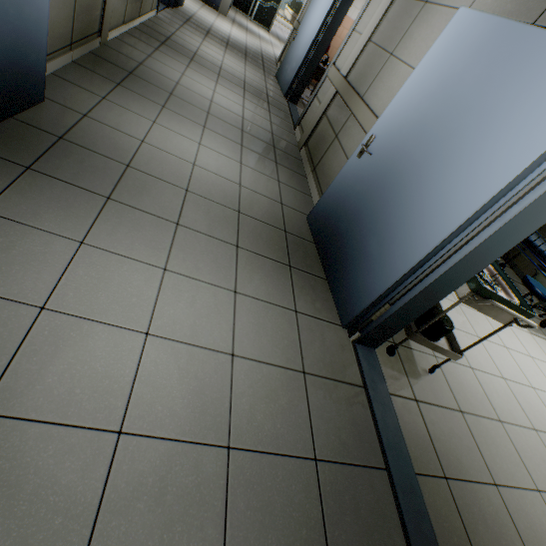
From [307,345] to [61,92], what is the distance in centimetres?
308

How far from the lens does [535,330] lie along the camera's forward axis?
15.8 feet

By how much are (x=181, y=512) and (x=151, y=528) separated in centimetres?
12

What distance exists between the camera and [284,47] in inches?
351

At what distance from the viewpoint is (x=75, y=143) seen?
244 centimetres

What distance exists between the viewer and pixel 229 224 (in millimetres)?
2748

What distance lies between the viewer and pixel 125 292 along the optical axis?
1.79 meters

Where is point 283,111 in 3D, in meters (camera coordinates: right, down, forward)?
(0.20, -3.12, 6.14)

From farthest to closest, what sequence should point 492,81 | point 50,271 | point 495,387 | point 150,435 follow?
point 495,387, point 492,81, point 50,271, point 150,435

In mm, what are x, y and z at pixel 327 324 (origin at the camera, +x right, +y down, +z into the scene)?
(423, 405, 2511)

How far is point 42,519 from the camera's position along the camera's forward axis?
41.9 inches

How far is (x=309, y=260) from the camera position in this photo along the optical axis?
9.89 feet

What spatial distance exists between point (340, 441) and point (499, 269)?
1.90 metres

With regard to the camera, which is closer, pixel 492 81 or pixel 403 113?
pixel 492 81

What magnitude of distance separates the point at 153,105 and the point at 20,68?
1.57 meters

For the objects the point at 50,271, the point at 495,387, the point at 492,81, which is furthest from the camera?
the point at 495,387

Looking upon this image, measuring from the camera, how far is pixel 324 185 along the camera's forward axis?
386 cm

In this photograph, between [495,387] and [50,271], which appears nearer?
[50,271]

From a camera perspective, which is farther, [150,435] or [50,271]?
[50,271]

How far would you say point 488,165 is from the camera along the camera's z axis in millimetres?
1814

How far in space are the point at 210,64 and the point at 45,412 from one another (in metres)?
6.33

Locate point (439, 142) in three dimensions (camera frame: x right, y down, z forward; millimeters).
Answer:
(1105, -870, 2154)

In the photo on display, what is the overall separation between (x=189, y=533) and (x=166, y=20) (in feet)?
27.0
